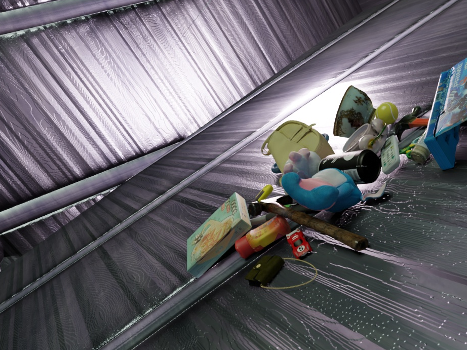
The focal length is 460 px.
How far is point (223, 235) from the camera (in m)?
1.16
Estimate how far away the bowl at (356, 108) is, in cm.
137.0
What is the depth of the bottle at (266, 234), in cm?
109.6
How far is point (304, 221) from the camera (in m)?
0.98
